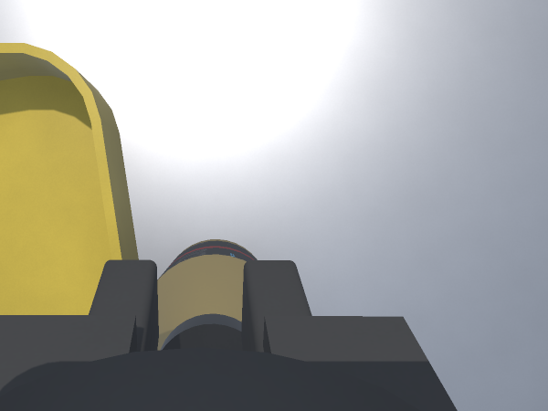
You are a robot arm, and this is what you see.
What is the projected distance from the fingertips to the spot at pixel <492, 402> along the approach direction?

Approx. 0.127 m.

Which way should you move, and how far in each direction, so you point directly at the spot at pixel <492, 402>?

The move is 0.147 m right and 0.141 m down.

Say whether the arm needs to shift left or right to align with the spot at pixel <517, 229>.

Looks like right.

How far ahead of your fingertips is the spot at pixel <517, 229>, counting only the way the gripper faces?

About 0.161 m.

